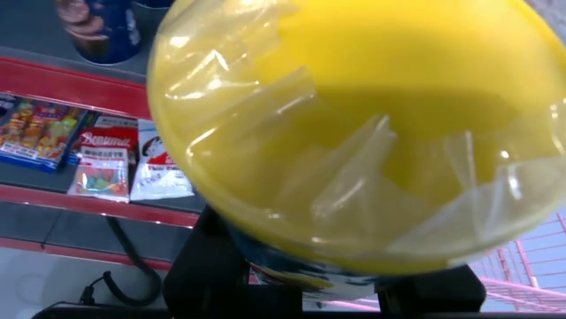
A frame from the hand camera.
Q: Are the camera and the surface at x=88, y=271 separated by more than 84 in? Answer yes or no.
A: No
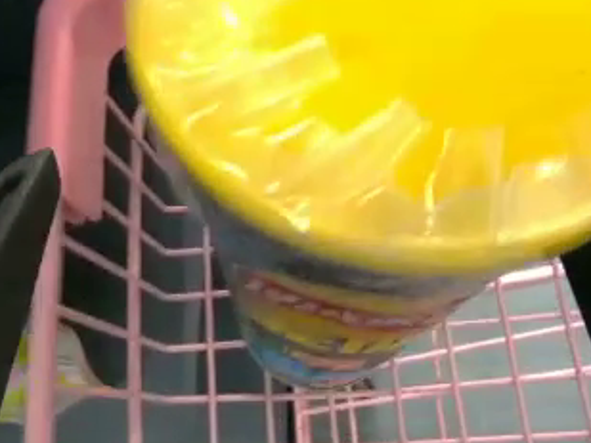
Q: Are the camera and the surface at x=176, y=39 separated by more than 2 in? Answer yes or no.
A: Yes
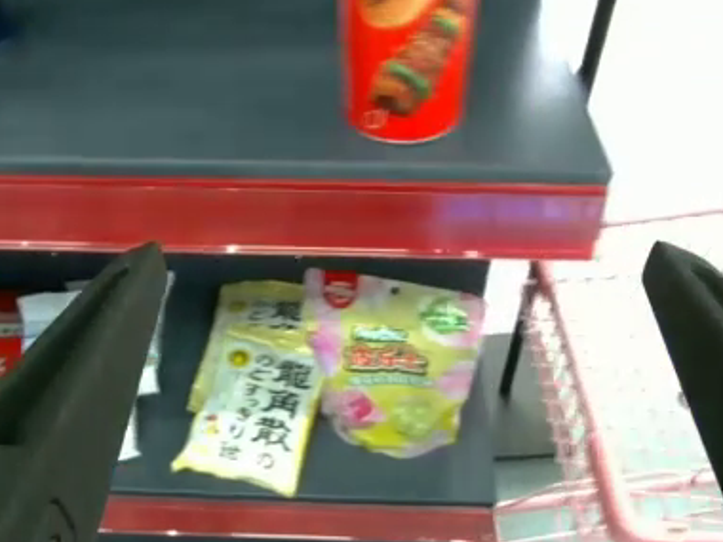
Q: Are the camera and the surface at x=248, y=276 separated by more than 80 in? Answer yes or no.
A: No
